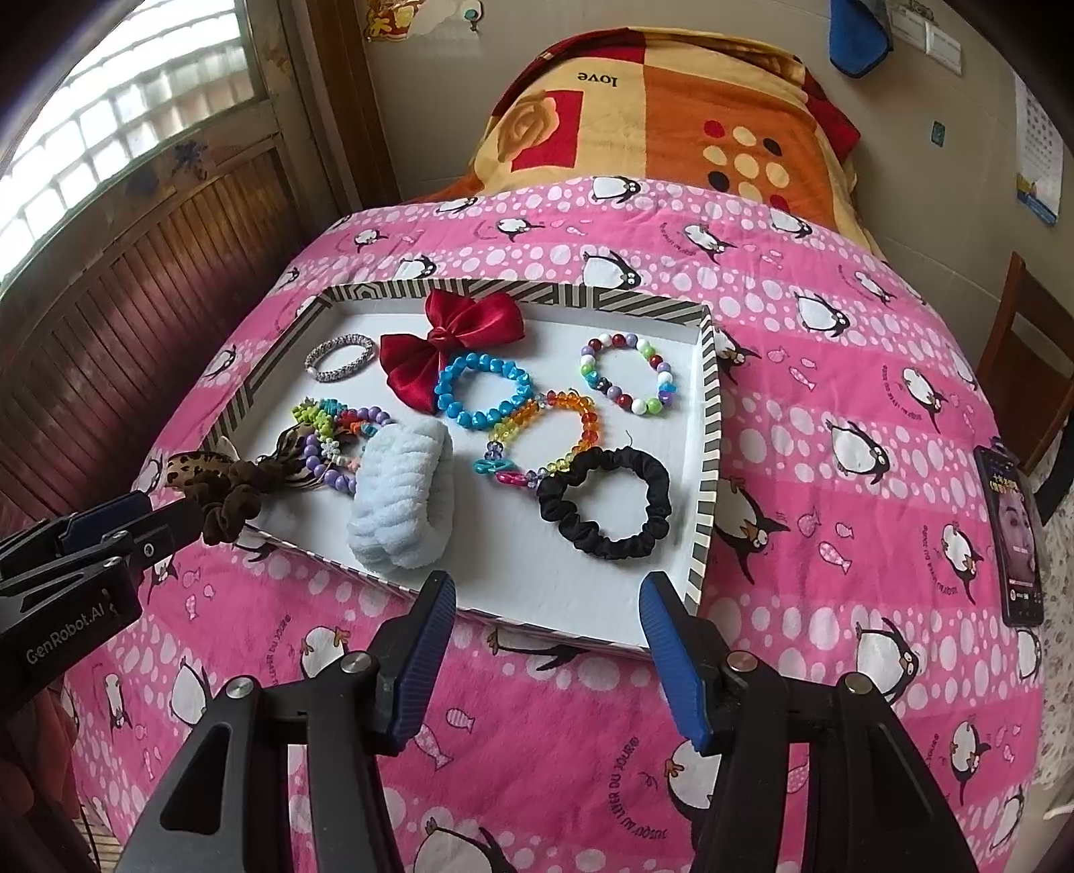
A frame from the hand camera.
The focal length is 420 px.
Input: Rotate this image 180 degrees: would the red bow then appear lower than the black scrunchie?
Output: yes
Input: If the photo were rotated 90 degrees clockwise, which would be further left: the black scrunchie or the red bow?
Output: the black scrunchie
